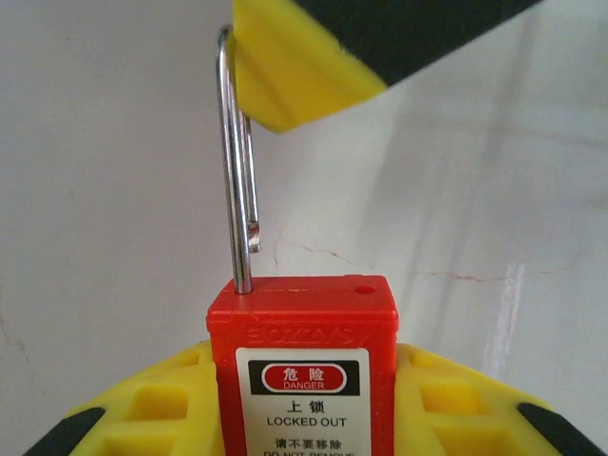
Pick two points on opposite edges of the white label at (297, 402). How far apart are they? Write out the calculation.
Real size ≈ 2.3 cm
Edges: (242, 402), (370, 402)
Apparent size = 370 - 242 = 128 px
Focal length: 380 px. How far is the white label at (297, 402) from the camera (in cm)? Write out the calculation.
Distance = focal length · real size / apparent size = 380 · 2.3 / 128 = 6.8 cm
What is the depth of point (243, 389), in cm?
7.5
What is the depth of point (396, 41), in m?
0.067
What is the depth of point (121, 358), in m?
0.209
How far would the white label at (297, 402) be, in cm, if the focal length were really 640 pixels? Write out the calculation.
Distance = focal length · real size / apparent size = 640 · 2.3 / 128 = 11.5 cm
